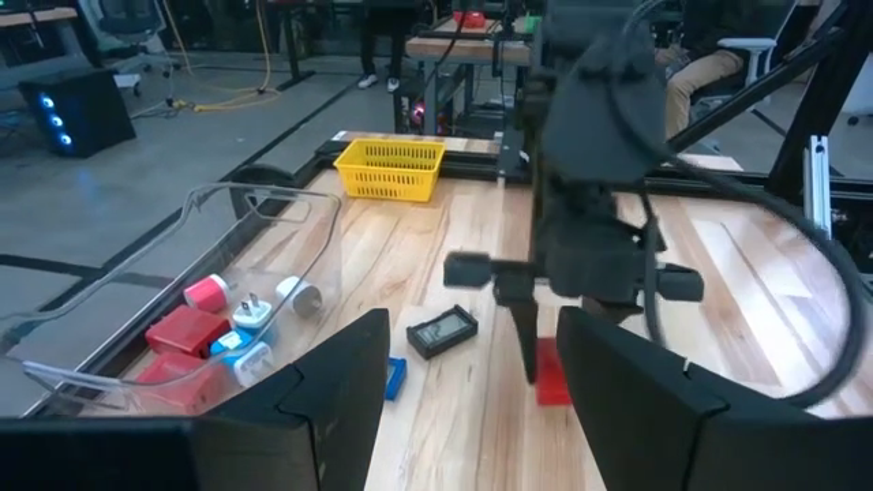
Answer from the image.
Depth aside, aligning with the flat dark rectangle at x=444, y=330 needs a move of 0.7 cm to the left and 16.7 cm down.
